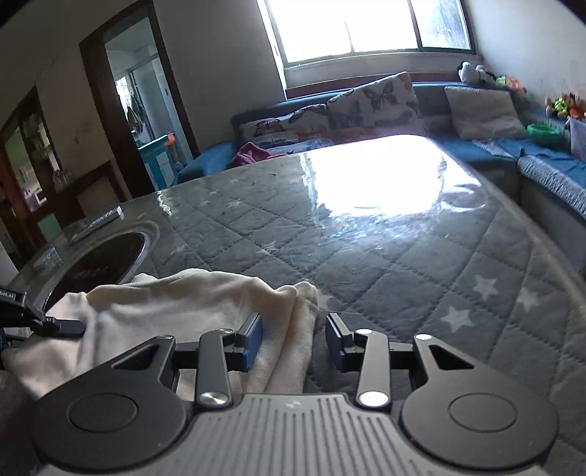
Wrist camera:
Prompt: Give the depth of the quilted table cover near (366, 264) relative to the camera. Use mm. Digits only.
Response: 225

Prompt: For this image, determine the depth of the spot at (483, 174). Use mm. Digits only.
Response: 1155

